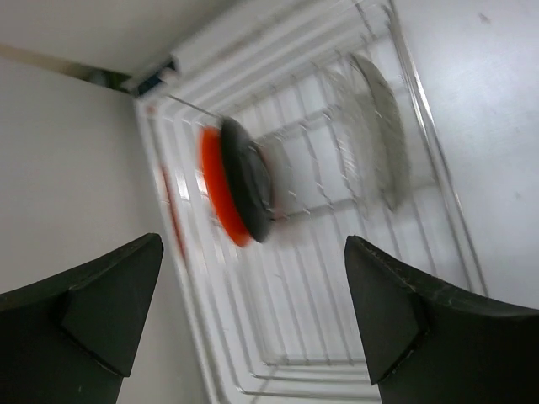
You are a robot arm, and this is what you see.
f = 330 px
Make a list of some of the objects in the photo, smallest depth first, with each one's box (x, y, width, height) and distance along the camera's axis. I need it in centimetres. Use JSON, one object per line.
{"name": "orange plate", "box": [200, 126, 51, 121], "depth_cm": 33.0}
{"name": "black plate", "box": [221, 118, 52, 124], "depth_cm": 34.5}
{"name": "white wire dish rack", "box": [139, 0, 348, 403], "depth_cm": 46.8}

